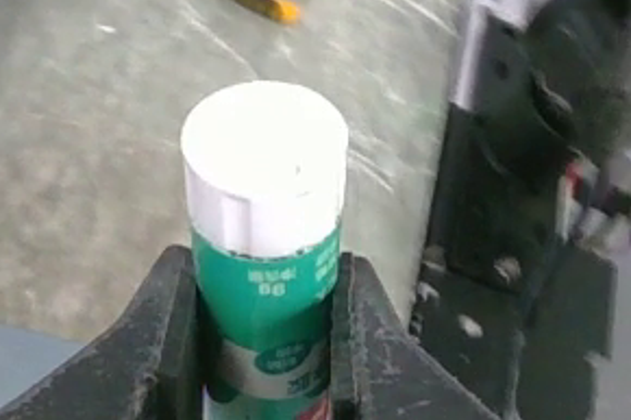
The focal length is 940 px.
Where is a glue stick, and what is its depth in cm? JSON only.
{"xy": [266, 131], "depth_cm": 11.0}
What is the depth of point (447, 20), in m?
0.65
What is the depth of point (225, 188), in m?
0.10
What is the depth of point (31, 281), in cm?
45.3
